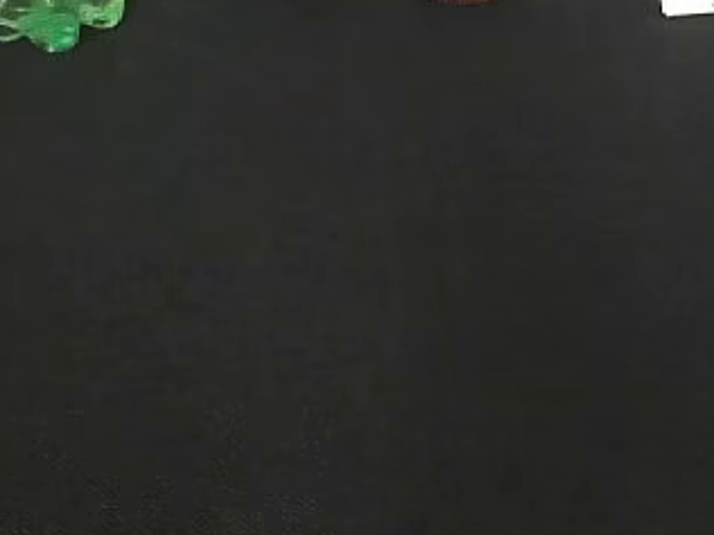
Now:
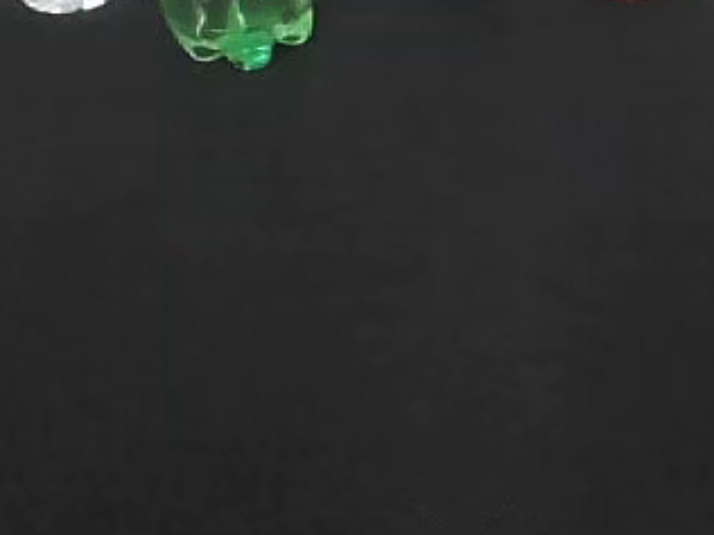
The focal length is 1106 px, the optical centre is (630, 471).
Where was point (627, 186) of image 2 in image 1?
[453, 189]
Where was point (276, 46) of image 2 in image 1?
[83, 28]
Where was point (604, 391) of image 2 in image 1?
[424, 395]
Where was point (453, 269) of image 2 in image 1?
[269, 267]
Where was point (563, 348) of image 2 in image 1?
[383, 351]
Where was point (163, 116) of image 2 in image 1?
out of view
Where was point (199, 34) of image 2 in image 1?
out of view
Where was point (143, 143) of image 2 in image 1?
out of view
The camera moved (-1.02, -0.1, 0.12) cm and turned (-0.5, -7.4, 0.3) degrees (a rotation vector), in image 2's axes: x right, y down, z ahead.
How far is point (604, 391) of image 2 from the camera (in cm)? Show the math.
Same point in image 1: (424, 395)
Lens distortion: small
With the camera's turn undone = (424, 395) rotated by (0.5, 7.4, -0.3) degrees = (569, 387)
Disparity in x = 569 - 604 = -35 px
Pixels from centre = 569 - 630 = -61 px
Depth = (focal length · move right - pixels from centre · move ahead) / disparity = (1106 · (-1.02) - (-61) · 0.12) / (-35) = (-1128.12 - (-7.32)) / (-35) = -1120.8 / (-35) = 32.0 cm
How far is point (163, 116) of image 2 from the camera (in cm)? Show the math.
Same point in image 1: out of view, so can't triangulate
Depth ≈ 41.9 cm
